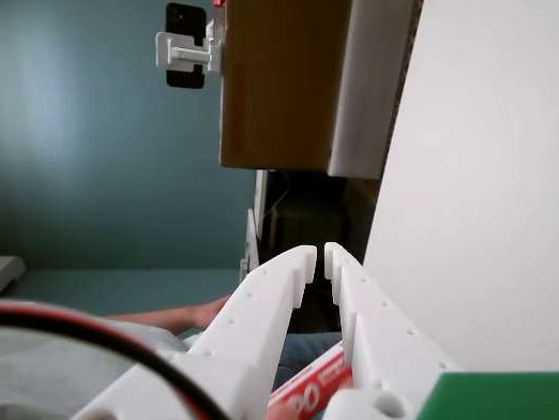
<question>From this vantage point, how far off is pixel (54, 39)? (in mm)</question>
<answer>3136</answer>
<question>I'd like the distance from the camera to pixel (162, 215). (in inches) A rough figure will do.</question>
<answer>157</answer>
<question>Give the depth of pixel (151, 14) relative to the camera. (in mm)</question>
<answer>3104</answer>
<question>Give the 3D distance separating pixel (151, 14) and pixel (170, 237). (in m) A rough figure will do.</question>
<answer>2.15</answer>
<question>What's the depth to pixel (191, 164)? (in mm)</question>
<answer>3712</answer>
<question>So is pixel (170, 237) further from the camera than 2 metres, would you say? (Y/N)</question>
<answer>Y</answer>
